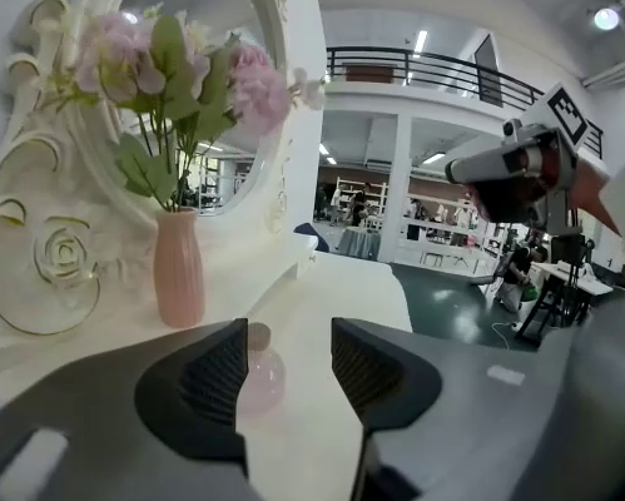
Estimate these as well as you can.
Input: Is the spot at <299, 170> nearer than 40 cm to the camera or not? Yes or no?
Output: No
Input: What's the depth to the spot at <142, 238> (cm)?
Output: 15.0 cm
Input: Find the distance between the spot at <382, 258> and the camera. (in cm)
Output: 300.6 cm
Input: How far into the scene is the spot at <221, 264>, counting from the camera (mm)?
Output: 336 mm
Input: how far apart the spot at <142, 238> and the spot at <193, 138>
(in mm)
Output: 128 mm
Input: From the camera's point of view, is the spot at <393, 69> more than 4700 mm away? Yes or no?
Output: No
